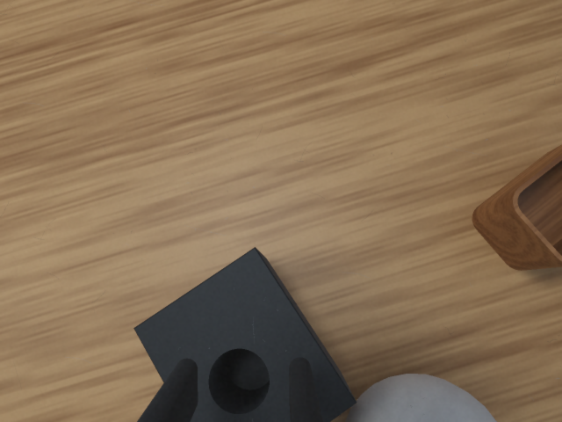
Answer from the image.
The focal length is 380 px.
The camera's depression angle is 78°.
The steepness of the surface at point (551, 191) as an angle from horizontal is 0°.
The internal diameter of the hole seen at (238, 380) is 0.9 in.
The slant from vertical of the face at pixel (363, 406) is 8°.
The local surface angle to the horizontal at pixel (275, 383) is 0°.
